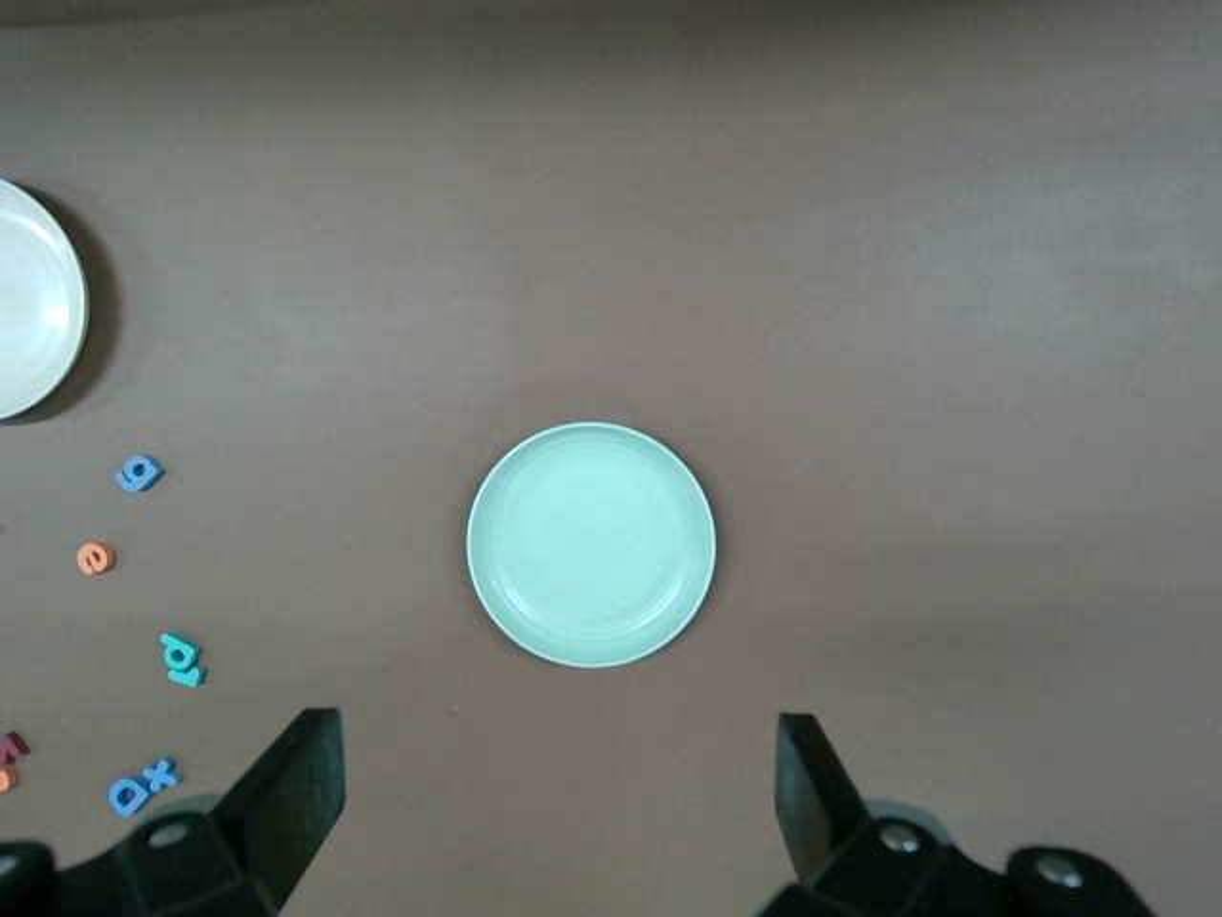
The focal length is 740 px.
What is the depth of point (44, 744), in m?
0.643
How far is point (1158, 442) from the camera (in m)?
0.595
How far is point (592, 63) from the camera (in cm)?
58.1
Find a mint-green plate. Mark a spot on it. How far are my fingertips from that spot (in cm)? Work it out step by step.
Where the fingertips would meet: at (567, 730), depth ≈ 16.4 cm
Mint-green plate: at (594, 547), depth ≈ 61.0 cm
Ahead = object depth - fingertip depth = 61.0 - 16.4 = 44.6 cm
Right of the fingertips ≈ -0.7 cm
Down from the fingertips ≈ 1.1 cm
Total distance = sqrt(ahead^2 + right^2 + down^2) = sqrt(44.6^2 + (-0.7)^2 + 1.1^2) = 44.6 cm
